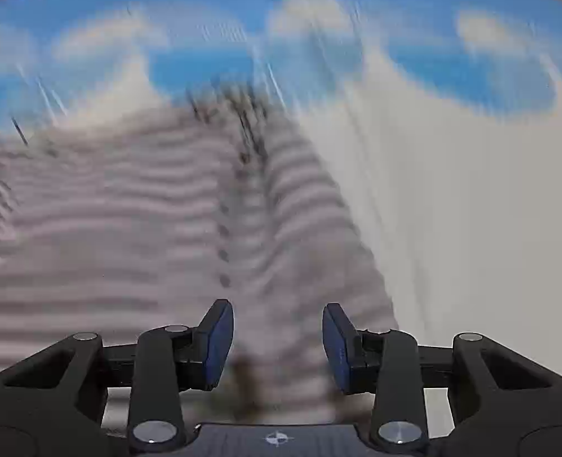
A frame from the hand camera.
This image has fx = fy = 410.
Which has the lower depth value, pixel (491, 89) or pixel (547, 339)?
pixel (547, 339)
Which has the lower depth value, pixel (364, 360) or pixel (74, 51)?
pixel (364, 360)
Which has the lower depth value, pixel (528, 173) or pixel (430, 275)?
pixel (430, 275)
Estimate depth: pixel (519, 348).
23.7 centimeters
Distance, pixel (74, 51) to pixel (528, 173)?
55.7 centimeters
